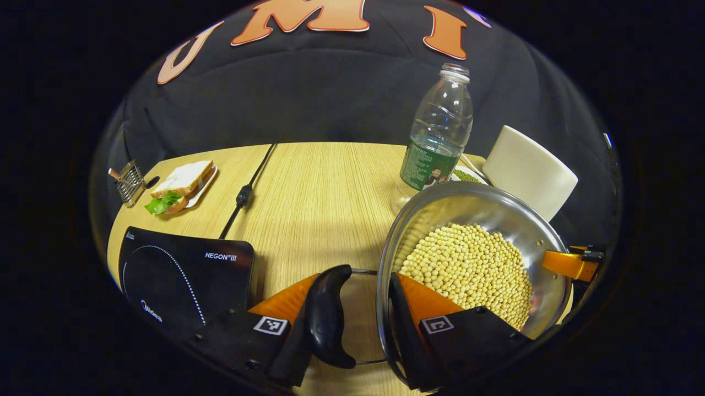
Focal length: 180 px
distance camera pixel (288, 84)
Give it in inches. Reply in plain English. Answer: Maybe 11.0 in.
From where the camera stands, is pixel (287, 295) or pixel (251, 100) closer? Reply in plain English. Answer: Pixel (287, 295) is nearer.
Range to pixel (264, 101)? Give it in inches. Reply in plain English. Answer: Close to 12.0 in.
Camera-to-pixel (428, 295) range? Give it in inches. Reply in plain English. Answer: Roughly 3.3 in.
Estimate the camera's range to pixel (236, 102). Give it in inches. Reply in plain English. Answer: Approximately 11.6 in.
Say how far pixel (264, 101) is from pixel (428, 295). Give it in inches. Reply in plain English. Answer: Roughly 18.1 in.
